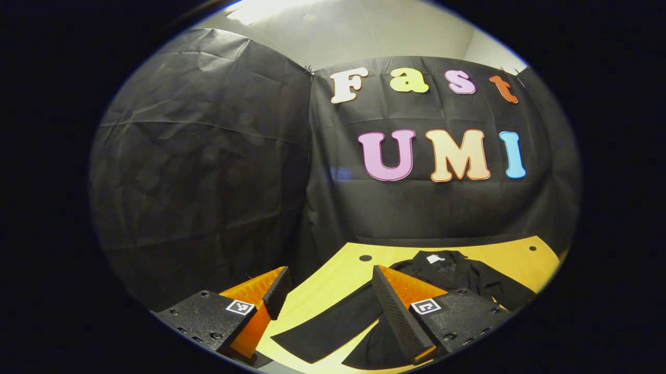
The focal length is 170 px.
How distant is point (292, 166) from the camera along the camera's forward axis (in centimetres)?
83.6

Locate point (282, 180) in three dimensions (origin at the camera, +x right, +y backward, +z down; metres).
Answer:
(-0.237, -0.753, -0.043)

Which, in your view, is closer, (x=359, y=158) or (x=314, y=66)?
(x=359, y=158)

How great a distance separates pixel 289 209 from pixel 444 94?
114.5cm

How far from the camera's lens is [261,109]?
628 mm

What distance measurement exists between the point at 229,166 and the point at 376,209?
0.704 m

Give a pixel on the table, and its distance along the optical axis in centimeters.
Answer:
(322, 296), 36.1 centimeters

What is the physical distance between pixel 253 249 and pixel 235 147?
44.5 centimetres

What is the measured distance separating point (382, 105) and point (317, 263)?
3.901 ft

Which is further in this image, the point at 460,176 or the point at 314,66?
the point at 314,66

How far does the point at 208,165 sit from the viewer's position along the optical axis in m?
0.404

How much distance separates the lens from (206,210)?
39.1 centimetres

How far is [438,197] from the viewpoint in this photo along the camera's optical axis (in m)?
0.672

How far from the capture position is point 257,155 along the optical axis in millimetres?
608

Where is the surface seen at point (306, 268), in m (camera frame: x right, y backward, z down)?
(-0.155, -0.865, 0.539)

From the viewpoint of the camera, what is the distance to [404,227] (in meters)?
0.750

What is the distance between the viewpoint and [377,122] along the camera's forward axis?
0.828 metres

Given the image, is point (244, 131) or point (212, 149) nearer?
point (212, 149)
